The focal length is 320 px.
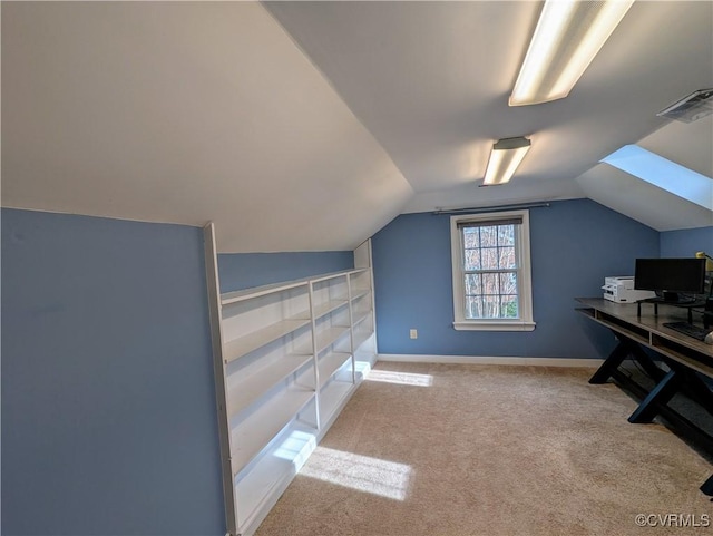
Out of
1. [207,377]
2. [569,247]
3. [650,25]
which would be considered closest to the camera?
[650,25]

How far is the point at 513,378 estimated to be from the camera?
3752 millimetres

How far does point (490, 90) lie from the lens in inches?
60.1

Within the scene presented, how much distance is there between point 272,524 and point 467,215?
3.70 m

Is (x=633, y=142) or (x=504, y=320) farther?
(x=504, y=320)

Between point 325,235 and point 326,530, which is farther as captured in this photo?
point 325,235

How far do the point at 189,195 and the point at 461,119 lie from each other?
1.48m

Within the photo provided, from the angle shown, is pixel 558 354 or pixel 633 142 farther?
pixel 558 354

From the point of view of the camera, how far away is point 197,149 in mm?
1204

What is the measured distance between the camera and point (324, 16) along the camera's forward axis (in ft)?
3.32

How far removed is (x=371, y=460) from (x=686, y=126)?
3.03 metres

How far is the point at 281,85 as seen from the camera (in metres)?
1.23

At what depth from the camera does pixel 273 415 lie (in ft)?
7.54

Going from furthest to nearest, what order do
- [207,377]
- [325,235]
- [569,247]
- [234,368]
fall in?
[569,247], [325,235], [234,368], [207,377]

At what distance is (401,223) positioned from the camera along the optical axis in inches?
175

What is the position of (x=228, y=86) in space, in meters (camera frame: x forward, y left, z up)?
(1.08, 0.42, 0.60)

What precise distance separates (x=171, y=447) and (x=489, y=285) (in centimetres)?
387

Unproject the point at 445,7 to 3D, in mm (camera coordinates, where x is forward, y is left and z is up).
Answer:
(1003, -274, 806)

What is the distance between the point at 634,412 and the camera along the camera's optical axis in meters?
2.71

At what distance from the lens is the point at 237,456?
1.81 meters

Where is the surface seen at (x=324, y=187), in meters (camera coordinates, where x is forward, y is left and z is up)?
(2.18, 0.21, 0.54)

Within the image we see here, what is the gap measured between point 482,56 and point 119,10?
3.84 ft

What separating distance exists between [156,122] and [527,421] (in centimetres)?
330
